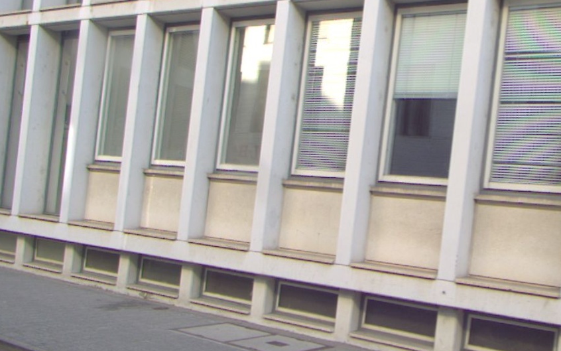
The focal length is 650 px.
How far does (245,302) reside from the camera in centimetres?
860

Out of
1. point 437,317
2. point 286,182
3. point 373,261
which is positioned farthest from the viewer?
point 286,182

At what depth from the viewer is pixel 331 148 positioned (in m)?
8.12

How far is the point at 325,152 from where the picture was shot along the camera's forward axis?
8.49 meters

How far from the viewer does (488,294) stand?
6181 millimetres

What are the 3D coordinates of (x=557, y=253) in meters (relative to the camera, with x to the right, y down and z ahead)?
(2.68, 0.71, 6.01)

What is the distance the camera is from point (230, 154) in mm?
9288

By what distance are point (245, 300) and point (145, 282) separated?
1.94m

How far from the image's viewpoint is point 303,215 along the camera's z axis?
318 inches

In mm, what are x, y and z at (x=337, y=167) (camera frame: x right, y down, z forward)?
(700, -91, 7963)

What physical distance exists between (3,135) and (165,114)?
4026 millimetres

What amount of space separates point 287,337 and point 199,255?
1.79 m

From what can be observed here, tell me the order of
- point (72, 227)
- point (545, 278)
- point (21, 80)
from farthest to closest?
1. point (21, 80)
2. point (72, 227)
3. point (545, 278)

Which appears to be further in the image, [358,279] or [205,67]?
[205,67]

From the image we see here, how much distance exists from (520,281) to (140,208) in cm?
579

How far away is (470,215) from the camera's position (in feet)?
21.6

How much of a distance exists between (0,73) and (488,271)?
9563 mm

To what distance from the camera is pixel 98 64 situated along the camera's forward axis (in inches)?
431

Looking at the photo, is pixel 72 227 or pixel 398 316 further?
pixel 72 227

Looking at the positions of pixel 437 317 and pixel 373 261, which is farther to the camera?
pixel 373 261

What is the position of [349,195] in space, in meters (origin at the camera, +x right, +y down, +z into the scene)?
(0.78, 0.21, 7.43)

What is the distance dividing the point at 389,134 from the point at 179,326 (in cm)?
327

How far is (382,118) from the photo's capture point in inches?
300
